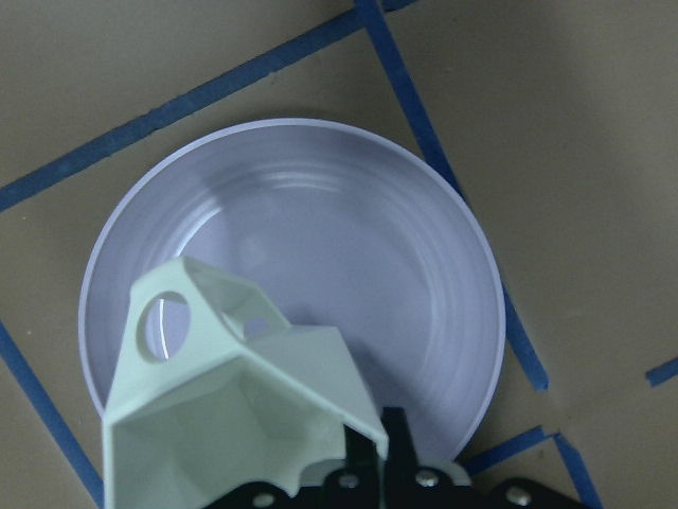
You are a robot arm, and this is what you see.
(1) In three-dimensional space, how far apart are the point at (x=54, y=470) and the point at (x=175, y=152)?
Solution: about 184 mm
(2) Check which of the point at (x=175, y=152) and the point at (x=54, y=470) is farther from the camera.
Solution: the point at (x=54, y=470)
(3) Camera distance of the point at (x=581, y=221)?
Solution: about 256 mm
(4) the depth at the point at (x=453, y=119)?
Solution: about 245 mm
